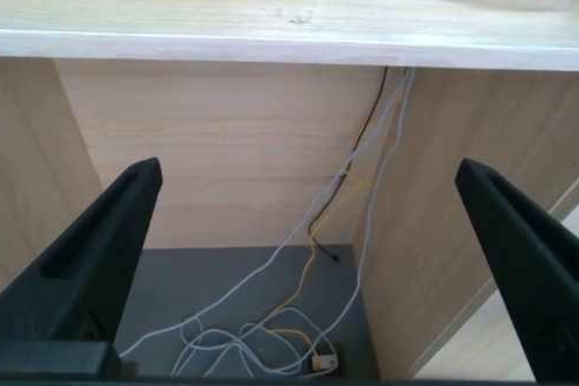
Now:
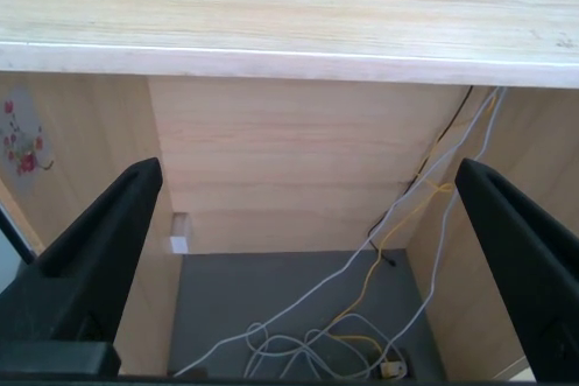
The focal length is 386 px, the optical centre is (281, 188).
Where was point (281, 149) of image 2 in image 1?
[203, 143]
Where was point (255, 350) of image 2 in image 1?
[188, 343]
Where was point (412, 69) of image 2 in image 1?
[117, 42]
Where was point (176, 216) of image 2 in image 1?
hidden
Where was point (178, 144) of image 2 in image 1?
[99, 137]
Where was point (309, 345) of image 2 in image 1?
[242, 339]
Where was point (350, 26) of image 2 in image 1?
[81, 3]
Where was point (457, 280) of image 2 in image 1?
[384, 273]
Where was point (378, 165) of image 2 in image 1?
[305, 158]
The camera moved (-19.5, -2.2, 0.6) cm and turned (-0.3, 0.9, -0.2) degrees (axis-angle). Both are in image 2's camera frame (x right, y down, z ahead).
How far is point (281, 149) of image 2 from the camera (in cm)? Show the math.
Same point in image 1: (203, 143)
Lens distortion: small
With the camera's turn undone = (203, 143) rotated by (0.3, -0.9, 0.2) degrees = (197, 141)
Parallax in x = 197 − 281 = -84 px
Pixels from centre = 197 − 281 = -84 px
Depth = (focal length × move right − pixels from centre × move ahead) ÷ parallax = (386 × (-19.5) − (-84) × 0.6) ÷ (-84) = (-7527 − (-50.4)) ÷ (-84) = -7476.6 ÷ (-84) = 89.0 cm
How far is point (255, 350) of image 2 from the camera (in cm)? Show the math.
Same point in image 1: (188, 343)
Lens distortion: small
With the camera's turn undone = (188, 343) rotated by (0.3, -0.9, 0.2) degrees = (181, 341)
Parallax in x = 181 − 255 = -74 px
Pixels from centre = 181 − 281 = -100 px
Depth = (focal length × move right − pixels from centre × move ahead) ÷ parallax = (386 × (-19.5) − (-100) × 0.6) ÷ (-74) = (-7527 − (-60)) ÷ (-74) = -7467 ÷ (-74) = 100.9 cm
